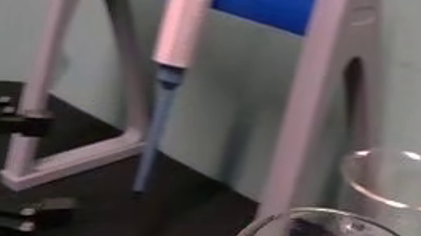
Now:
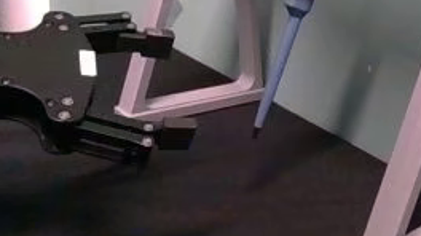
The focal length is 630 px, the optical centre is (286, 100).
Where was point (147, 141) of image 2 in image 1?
[27, 225]
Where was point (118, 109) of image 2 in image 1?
[5, 173]
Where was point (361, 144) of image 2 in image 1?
[242, 189]
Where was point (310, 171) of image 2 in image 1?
[194, 222]
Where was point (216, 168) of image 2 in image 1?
[103, 227]
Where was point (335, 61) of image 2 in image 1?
[216, 114]
